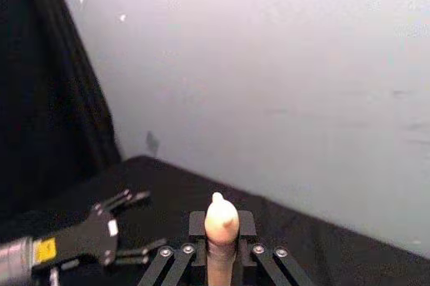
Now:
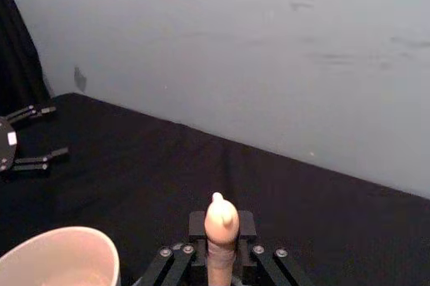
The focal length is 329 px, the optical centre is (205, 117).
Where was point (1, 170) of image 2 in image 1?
[105, 263]
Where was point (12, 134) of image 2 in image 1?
[113, 223]
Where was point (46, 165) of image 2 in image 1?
[146, 259]
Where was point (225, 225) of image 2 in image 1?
moved
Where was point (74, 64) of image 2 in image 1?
[147, 129]
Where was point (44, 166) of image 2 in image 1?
[144, 260]
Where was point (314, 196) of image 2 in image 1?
out of view
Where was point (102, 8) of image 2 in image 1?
[180, 82]
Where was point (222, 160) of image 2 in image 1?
[312, 243]
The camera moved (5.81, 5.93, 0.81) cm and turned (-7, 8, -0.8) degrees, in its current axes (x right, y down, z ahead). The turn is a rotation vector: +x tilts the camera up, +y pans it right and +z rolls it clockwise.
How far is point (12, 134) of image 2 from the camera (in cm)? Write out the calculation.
In image 1: (113, 223)
Lens distortion: small
Corrected for the turn = (113, 223) rotated by (7, -8, 0.8) degrees = (64, 183)
Disparity in x = 64 - 12 = 52 px
Pixels from centre = 64 - 205 = -141 px
Depth = (focal length · move right - pixels from centre · move ahead) / disparity = (329 · 5.81 - (-141) · 0.81) / 52 = (1911.49 - (-114.21)) / 52 = 2025.7 / 52 = 39.0 cm
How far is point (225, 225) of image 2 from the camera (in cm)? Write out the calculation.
In image 1: it moved, so can't triangulate
Depth by eye ≈ 14.3 cm
